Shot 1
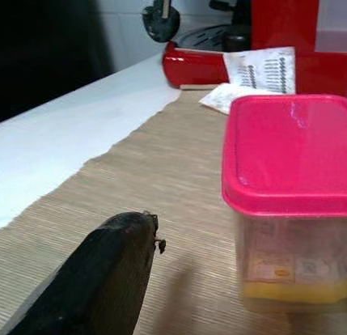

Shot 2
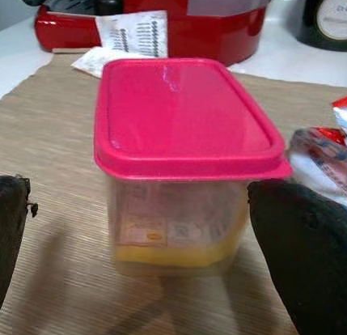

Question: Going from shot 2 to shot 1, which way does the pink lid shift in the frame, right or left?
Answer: right

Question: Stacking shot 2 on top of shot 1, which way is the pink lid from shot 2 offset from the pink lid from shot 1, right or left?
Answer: left

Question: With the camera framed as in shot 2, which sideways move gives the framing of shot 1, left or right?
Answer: left

